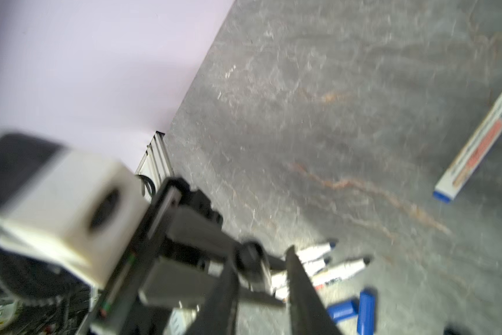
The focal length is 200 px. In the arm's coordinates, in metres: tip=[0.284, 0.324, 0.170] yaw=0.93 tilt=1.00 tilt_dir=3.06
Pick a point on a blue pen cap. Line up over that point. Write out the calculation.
Blue pen cap: at (366, 317)
Going straight down, the gripper lands at: (355, 241)
Offset right in the picture ~ 0.003 m
Offset up in the picture ~ -0.060 m
Picture right, in the arm's axes = (cos(yaw), sin(yaw)) = (cos(0.93), sin(0.93)) = (0.598, 0.802)
Picture up, in the arm's axes = (-sin(yaw), cos(yaw)) = (-0.802, 0.598)
Move = offset right * picture right + offset up * picture up = 0.003 * (0.598, 0.802) + (-0.060) * (-0.802, 0.598) = (0.050, -0.033) m
Target = tip + move = (0.284, 0.324) + (0.050, -0.033) = (0.334, 0.291) m
Distance to move = sqrt(0.050**2 + (-0.033)**2) = 0.060 m
Lined up before moving (within 0.02 m)? 0.060 >= 0.02, so no
